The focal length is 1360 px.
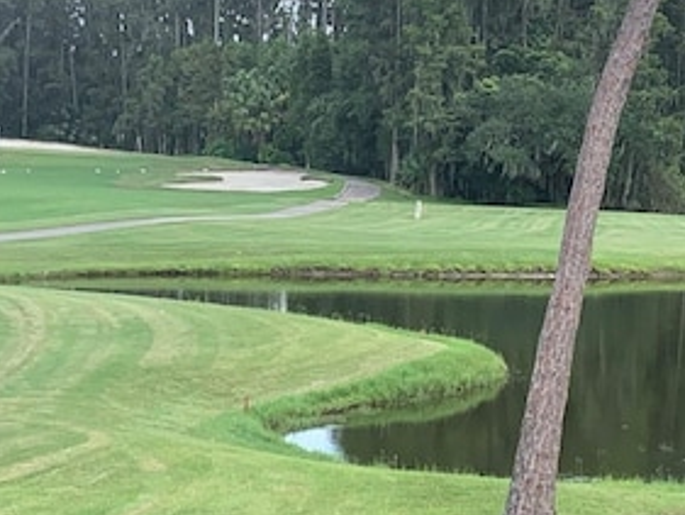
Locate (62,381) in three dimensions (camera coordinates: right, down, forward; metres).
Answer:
(-3.84, 1.71, 19.44)

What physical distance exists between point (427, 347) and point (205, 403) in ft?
21.8

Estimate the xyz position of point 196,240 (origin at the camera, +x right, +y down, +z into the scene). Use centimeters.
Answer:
(-426, -52, 4077)

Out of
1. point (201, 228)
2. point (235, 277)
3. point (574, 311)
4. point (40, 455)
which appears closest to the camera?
point (574, 311)

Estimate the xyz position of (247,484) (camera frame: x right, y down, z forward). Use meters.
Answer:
(-0.89, 2.16, 13.26)

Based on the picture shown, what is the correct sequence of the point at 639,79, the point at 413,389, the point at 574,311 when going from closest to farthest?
1. the point at 574,311
2. the point at 413,389
3. the point at 639,79

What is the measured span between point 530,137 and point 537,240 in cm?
2204

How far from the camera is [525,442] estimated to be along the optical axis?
37.1 feet

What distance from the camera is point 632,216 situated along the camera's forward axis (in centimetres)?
5970

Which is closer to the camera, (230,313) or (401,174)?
(230,313)

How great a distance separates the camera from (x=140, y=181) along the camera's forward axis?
66.4 m

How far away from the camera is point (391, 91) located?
76012 mm

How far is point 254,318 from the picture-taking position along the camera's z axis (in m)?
26.5

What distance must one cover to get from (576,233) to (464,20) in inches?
2512

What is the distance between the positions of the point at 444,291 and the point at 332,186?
31.8 metres

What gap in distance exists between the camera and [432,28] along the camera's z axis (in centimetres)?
7139

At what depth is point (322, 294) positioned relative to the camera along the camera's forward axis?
35201 mm

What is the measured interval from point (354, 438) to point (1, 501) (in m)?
7.92

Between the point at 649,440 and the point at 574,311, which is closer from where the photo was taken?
the point at 574,311

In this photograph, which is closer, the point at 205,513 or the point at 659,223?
the point at 205,513

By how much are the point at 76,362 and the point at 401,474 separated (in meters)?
7.75

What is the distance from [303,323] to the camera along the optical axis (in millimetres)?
26583

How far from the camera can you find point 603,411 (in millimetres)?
22088
